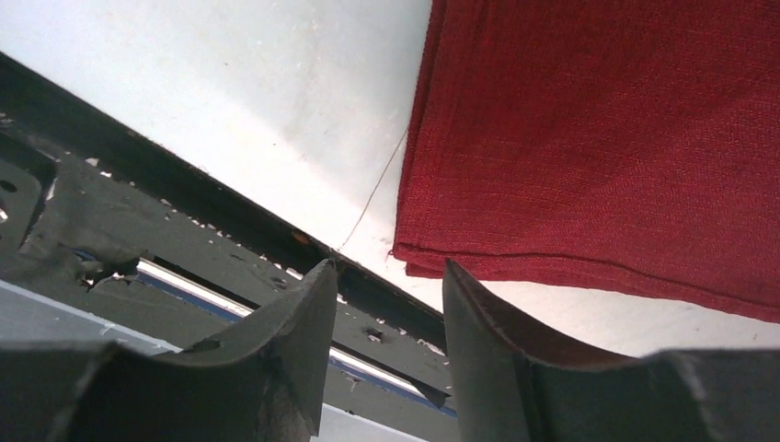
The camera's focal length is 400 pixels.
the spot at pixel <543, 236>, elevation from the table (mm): 0
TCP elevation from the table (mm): 29
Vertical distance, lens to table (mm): 126
